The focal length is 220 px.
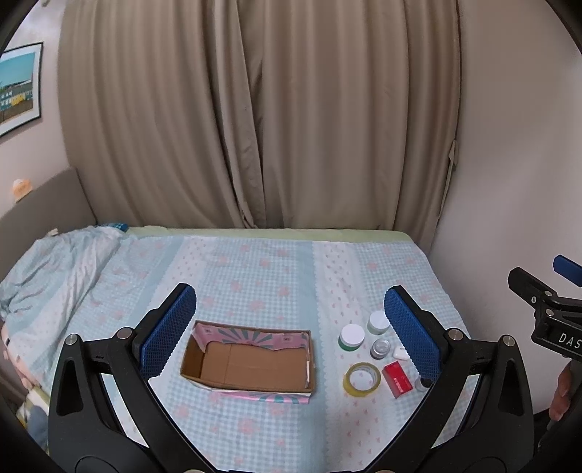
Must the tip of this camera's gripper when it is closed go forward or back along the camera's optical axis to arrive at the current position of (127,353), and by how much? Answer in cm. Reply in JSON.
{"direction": "back", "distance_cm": 7.8}

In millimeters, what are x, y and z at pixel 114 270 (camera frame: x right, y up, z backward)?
(-771, -203, -734)

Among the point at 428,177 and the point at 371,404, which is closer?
the point at 371,404

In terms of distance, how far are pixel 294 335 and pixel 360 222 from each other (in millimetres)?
653

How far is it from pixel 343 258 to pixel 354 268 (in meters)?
0.061

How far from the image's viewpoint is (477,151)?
631mm

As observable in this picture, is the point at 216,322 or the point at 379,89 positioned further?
the point at 379,89

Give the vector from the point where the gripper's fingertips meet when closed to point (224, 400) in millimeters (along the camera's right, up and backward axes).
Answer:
(-162, -397, -273)

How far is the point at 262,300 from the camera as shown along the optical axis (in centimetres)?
68.5

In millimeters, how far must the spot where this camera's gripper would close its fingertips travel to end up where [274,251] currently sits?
748

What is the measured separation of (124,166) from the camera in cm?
88.3

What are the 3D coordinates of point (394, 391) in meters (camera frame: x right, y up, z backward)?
(0.255, -0.414, -0.396)

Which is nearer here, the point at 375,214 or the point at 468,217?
the point at 468,217

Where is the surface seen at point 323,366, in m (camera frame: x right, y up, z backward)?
(0.084, -0.370, -0.492)

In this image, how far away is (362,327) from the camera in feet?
1.933

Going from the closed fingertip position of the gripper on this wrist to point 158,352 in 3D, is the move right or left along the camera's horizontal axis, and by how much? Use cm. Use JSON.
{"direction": "left", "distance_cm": 5.2}

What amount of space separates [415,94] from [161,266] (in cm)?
126.3

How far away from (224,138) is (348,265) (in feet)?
2.253

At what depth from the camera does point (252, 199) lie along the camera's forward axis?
3.399 ft

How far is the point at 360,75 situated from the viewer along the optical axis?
0.667 m

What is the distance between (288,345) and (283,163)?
0.696m

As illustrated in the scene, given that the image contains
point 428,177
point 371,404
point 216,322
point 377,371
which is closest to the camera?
point 371,404

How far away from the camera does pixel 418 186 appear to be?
3.004 ft

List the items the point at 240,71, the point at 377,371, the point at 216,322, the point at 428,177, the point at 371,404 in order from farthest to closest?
the point at 428,177, the point at 240,71, the point at 216,322, the point at 377,371, the point at 371,404

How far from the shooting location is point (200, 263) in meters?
0.818

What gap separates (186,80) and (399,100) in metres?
0.855

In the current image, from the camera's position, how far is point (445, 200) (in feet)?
2.899
